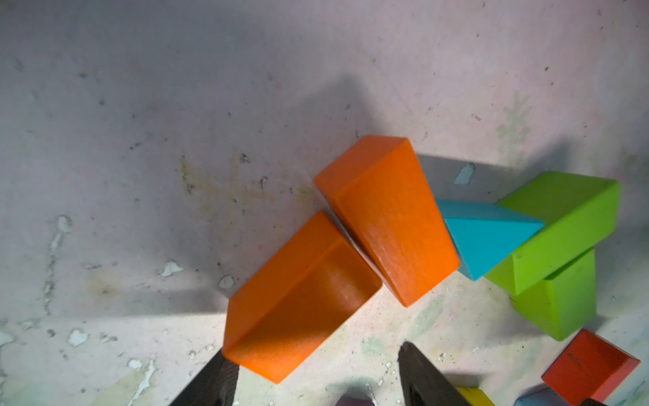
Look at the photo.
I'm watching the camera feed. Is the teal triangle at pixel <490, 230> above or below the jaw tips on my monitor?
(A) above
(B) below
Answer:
(A) above
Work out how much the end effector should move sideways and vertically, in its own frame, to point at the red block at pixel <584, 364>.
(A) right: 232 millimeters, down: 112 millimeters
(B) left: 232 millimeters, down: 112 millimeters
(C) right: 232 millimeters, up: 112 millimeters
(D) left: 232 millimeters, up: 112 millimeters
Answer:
(A) right: 232 millimeters, down: 112 millimeters
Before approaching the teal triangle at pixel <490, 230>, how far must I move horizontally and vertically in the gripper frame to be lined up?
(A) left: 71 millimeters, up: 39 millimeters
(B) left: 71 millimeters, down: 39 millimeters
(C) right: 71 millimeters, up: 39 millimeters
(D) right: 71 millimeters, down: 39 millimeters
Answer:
(C) right: 71 millimeters, up: 39 millimeters
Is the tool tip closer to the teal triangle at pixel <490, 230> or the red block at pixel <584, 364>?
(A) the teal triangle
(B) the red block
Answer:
(A) the teal triangle
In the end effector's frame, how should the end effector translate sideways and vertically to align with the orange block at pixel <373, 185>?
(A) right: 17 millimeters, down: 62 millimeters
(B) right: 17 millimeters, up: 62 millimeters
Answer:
(B) right: 17 millimeters, up: 62 millimeters
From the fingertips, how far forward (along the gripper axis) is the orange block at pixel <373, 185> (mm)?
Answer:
6 millimeters
